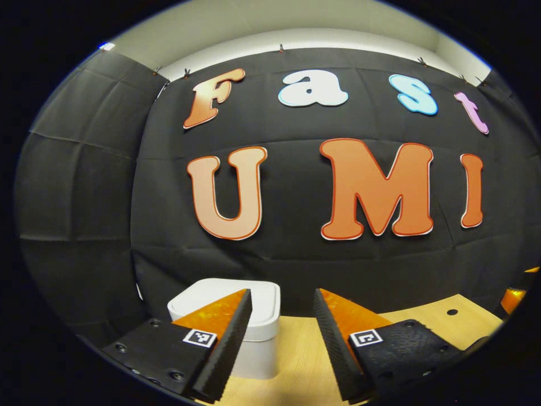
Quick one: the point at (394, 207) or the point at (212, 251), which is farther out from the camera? the point at (212, 251)
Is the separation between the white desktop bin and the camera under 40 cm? yes
